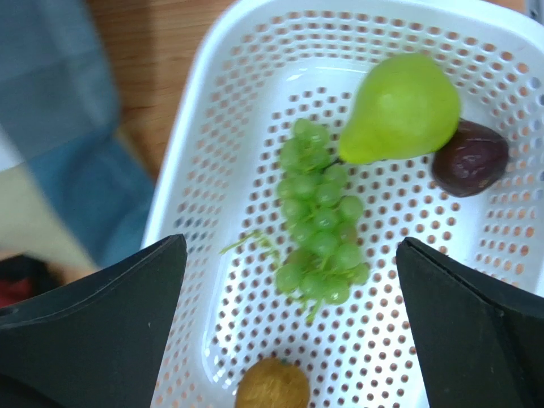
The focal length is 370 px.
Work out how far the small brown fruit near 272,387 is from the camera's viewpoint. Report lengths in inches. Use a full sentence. The small brown fruit near 272,387 sits 10.7 in from the camera.
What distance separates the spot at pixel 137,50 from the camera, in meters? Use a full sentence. Relative to the camera, the spot at pixel 137,50 sits at a depth of 0.352 m.
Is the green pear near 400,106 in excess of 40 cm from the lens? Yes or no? no
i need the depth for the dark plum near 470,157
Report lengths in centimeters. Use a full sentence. Measured from the camera, the dark plum near 470,157 is 23.8 cm away.
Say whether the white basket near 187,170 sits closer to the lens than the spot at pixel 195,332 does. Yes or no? yes
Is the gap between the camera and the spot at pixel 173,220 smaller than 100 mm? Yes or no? no
